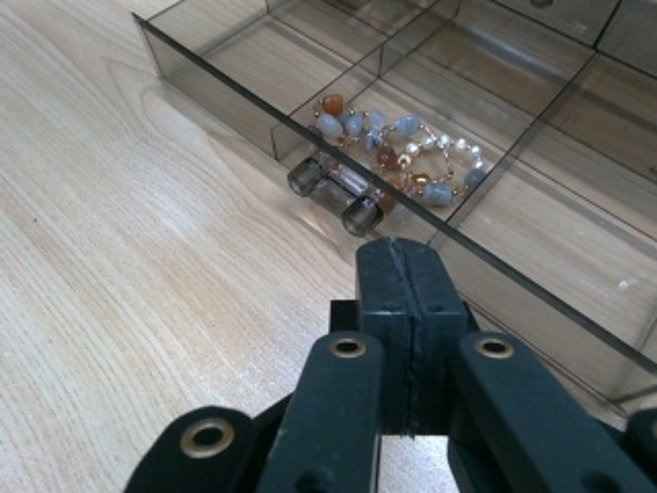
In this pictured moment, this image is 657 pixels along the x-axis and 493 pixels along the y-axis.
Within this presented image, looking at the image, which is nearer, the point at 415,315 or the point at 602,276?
the point at 415,315

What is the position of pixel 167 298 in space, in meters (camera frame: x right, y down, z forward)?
(-0.053, 0.017, 0.151)

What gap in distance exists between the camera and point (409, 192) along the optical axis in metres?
0.171

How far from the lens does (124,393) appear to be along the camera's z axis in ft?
0.444

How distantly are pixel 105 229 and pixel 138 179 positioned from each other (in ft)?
0.078

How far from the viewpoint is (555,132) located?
7.41 inches

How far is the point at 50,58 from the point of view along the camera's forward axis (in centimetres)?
21.6

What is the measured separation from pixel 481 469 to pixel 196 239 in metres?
0.127

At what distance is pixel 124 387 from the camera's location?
0.447 ft

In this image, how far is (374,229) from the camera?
6.19 inches

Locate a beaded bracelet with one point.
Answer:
(403, 155)

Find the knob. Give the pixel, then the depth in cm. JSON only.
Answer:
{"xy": [331, 196], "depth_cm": 15.6}

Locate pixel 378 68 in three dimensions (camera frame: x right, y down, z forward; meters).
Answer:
(0.024, -0.084, 0.210)

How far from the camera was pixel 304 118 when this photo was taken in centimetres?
19.0

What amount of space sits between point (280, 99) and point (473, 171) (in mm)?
90

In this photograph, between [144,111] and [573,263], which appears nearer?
[573,263]

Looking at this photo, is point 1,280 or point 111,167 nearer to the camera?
point 1,280

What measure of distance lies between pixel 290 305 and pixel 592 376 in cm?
9.6

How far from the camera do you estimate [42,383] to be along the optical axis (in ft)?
0.450
